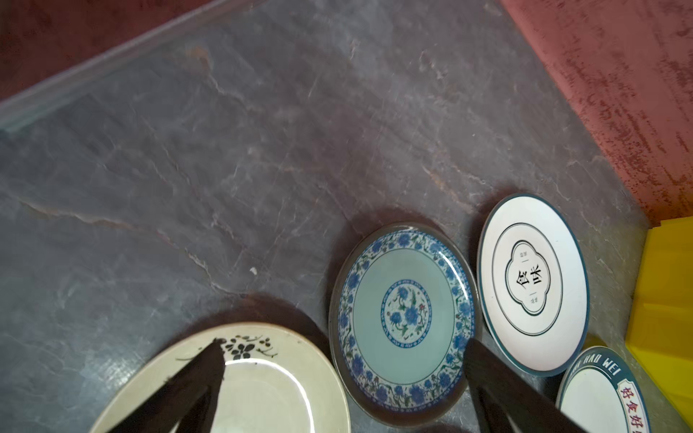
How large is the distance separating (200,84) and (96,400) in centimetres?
20.7

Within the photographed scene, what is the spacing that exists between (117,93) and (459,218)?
31.4 cm

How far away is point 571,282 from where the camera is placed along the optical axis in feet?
1.00

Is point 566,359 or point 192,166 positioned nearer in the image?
point 192,166

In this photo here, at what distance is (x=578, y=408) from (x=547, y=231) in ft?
0.62

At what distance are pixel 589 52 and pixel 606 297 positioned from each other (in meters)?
0.34

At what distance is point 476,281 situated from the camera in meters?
0.24

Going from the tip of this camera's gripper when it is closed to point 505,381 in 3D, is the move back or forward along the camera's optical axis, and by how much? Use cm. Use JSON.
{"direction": "back", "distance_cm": 2.3}

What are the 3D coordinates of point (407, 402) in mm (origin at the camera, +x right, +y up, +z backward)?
(53, -147, -203)

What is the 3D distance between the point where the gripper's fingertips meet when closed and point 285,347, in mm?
94

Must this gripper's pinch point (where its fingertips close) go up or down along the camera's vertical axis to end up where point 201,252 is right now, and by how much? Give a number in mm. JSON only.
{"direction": "up", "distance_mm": 25}

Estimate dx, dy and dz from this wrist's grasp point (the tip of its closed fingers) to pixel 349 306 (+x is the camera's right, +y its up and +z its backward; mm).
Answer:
(4, -21, -107)

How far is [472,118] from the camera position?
0.30 metres

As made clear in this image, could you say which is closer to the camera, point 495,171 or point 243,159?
point 243,159

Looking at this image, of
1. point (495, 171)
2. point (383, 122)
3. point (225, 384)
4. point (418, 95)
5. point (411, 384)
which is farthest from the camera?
point (495, 171)

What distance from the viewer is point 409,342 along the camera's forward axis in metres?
0.22

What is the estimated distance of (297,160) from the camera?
0.690 feet

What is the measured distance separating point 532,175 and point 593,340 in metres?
0.22

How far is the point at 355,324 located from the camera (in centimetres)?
20.4

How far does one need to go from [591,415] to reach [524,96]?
0.39m

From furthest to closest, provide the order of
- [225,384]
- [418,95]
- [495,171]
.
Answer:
[495,171] → [418,95] → [225,384]

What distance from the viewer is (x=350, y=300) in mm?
204

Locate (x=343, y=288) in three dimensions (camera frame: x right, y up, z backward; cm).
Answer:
(-0.1, -5.6, -19.6)

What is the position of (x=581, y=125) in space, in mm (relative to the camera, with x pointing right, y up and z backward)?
(385, 136, -394)

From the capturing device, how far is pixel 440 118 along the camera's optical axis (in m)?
0.28

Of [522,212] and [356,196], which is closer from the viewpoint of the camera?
[356,196]

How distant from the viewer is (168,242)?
6.58 inches
